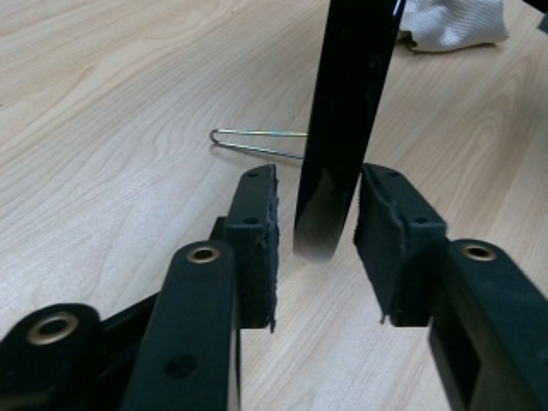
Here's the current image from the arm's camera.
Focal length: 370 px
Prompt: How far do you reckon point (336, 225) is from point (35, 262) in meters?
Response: The actual distance between point (336, 225) and point (35, 262) is close to 0.161 metres.

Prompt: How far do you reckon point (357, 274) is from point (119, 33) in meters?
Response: The actual distance between point (357, 274) and point (119, 33) is close to 0.233 metres.

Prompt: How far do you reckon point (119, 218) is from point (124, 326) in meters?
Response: The actual distance between point (119, 218) and point (124, 326) is close to 0.144 metres.

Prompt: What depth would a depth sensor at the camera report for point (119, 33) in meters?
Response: The depth of point (119, 33) is 0.267 metres.

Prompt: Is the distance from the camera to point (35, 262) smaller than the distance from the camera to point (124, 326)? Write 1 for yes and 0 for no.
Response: 0

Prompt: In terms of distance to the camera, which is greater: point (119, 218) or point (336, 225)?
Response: Between point (119, 218) and point (336, 225), the more distant from the lens is point (119, 218).

